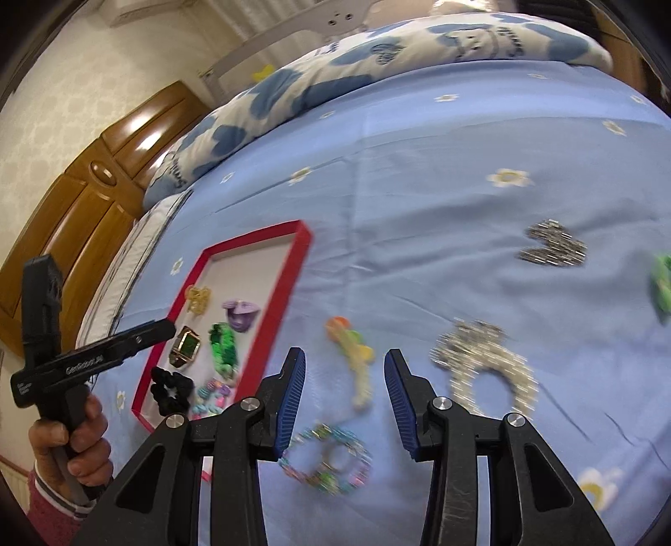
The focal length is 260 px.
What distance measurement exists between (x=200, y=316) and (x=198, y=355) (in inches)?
2.62

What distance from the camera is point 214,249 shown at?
38.1 cm

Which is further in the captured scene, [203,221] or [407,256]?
[203,221]

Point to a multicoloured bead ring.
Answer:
[329, 460]

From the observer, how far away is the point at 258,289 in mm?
295

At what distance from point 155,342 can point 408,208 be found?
0.271 metres

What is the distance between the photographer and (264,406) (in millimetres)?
76

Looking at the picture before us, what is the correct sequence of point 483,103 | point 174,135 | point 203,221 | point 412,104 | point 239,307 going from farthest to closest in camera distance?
point 174,135 > point 203,221 > point 412,104 > point 483,103 > point 239,307

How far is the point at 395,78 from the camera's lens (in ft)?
1.723

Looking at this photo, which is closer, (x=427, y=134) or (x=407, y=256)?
(x=407, y=256)

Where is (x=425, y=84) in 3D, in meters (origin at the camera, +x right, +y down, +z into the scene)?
(0.207, -0.502, 0.463)

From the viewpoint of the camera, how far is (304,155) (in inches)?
18.43

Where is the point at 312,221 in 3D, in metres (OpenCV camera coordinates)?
(-0.036, -0.084, 0.321)

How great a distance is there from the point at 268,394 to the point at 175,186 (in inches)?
41.69

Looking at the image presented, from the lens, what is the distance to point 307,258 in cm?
28.8

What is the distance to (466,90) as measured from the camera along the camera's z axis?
377mm

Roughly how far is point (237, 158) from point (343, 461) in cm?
84.4

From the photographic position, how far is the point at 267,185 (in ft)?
1.509
